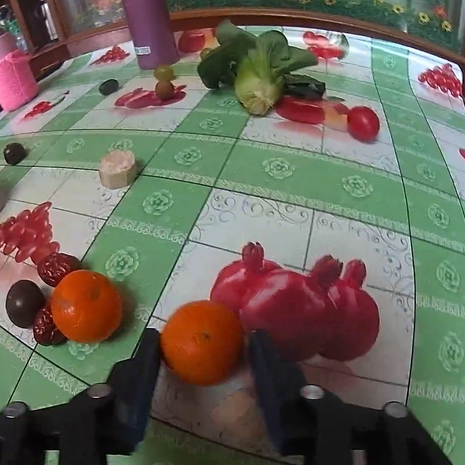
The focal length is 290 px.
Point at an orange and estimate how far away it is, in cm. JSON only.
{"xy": [203, 337], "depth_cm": 10.6}
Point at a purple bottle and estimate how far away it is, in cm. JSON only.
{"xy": [145, 28], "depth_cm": 30.5}
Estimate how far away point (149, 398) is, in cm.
8.5
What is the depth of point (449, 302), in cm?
12.1
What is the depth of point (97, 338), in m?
0.12
